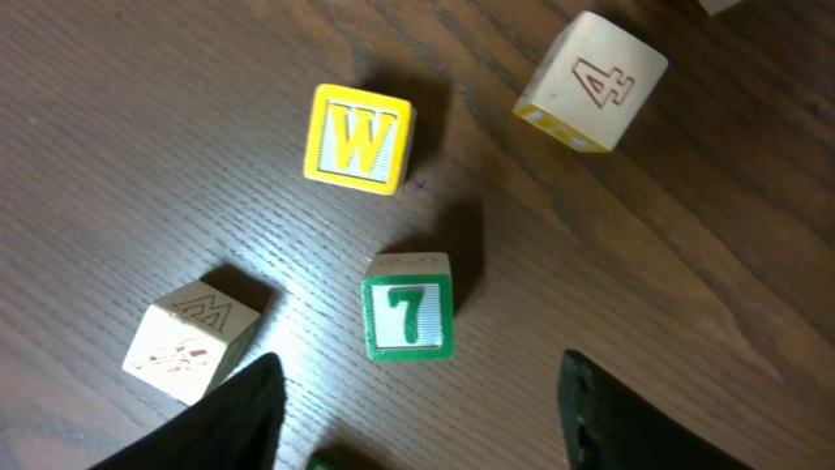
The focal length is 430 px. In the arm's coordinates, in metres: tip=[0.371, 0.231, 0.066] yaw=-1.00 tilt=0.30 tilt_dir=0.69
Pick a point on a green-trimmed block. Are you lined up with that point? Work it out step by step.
Green-trimmed block: at (407, 282)
Where the gripper would land: (418, 325)
Error right in the picture ≈ -0.004 m
Error up in the picture ≈ 0.014 m
Picture right, in the arm's axes = (cos(yaw), sin(yaw)) = (cos(-1.00), sin(-1.00)) = (0.540, -0.841)
Picture up, in the arm's axes = (-sin(yaw), cos(yaw)) = (0.841, 0.540)
Move = error right × picture right + error up × picture up = -0.004 × (0.540, -0.841) + 0.014 × (0.841, 0.540) = (0.010, 0.011) m
New position = tip + move = (0.371, 0.231) + (0.010, 0.011) = (0.381, 0.242) m
Distance to move = √(0.010² + 0.011²) = 0.015 m
Lined up (within 0.02 m)? 0.015 < 0.02, so yes
